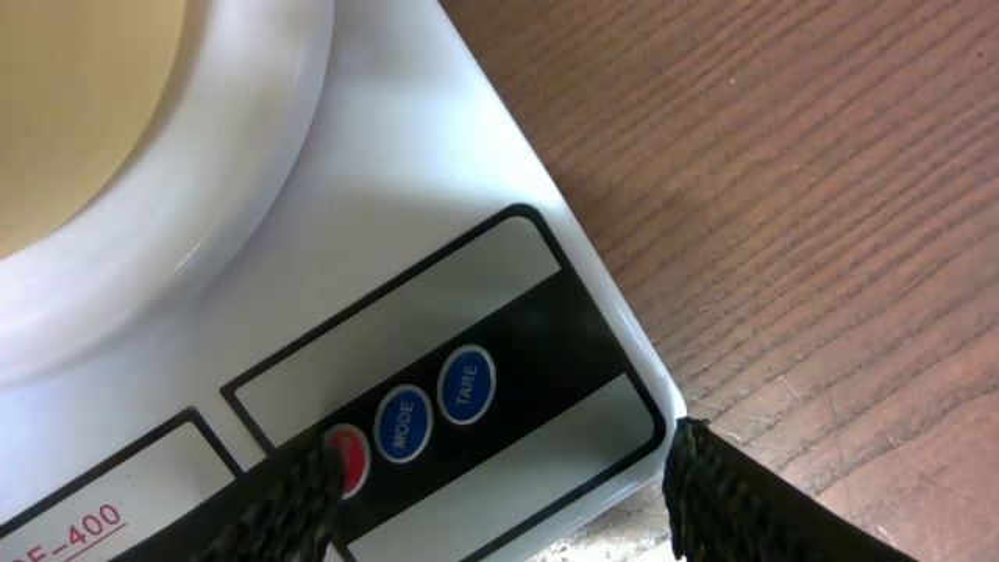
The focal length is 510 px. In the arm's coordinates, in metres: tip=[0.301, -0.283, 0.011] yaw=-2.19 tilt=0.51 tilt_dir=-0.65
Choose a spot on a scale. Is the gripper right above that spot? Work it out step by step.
Scale: at (411, 322)
Where the gripper would land: (497, 457)
Error right in the picture: about -0.016 m
Error up in the picture: about 0.026 m
Picture right, in the arm's axes = (cos(yaw), sin(yaw)) = (cos(-2.19), sin(-2.19)) = (-0.580, -0.814)
Picture up, in the arm's axes = (-sin(yaw), cos(yaw)) = (0.814, -0.580)
Move = error right * picture right + error up * picture up = -0.016 * (-0.580, -0.814) + 0.026 * (0.814, -0.580) = (0.030, -0.002) m
New position = tip + move = (0.301, -0.283) + (0.030, -0.002) = (0.331, -0.285) m
Length of the move = sqrt(0.030^2 + (-0.002)^2) = 0.030 m
Lined up (within 0.02 m)? 0.030 >= 0.02, so no
